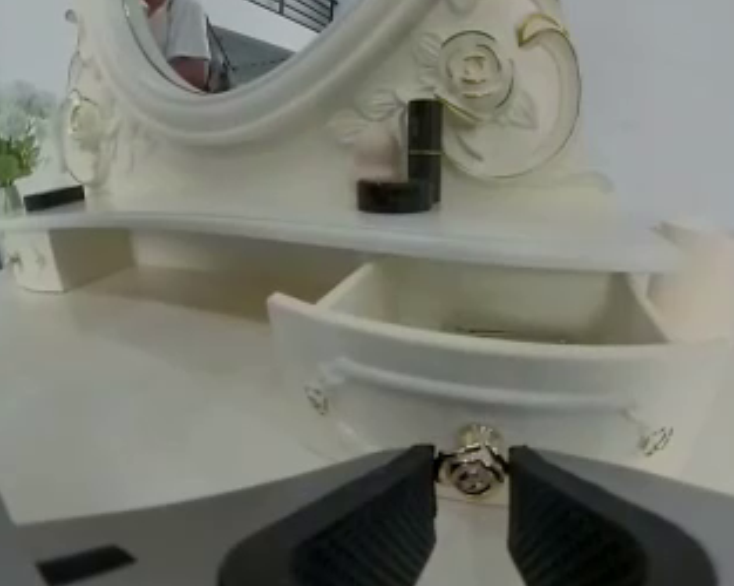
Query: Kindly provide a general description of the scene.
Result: The scene shows an ornate, cream-coloured dressing table with carved floral decoration highlighted in gold. A gripper is positioned at the ornamental knob of a small open drawer, while a few dark items rest on the shelf above. A mirror at the top reflects part of a person wearing a light-coloured garment.
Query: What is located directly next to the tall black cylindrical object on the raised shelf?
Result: A short, round object with a black base stands directly next to it.
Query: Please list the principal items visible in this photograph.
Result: The photograph shows a gripper, a dressing table with an open drawer, a mirror, several dark cosmetic-like items and a plant with pale flowers.
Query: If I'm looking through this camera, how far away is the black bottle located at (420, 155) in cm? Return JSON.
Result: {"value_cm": 23.7}
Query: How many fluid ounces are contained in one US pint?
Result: One US pint contains 16 US fluid ounces.
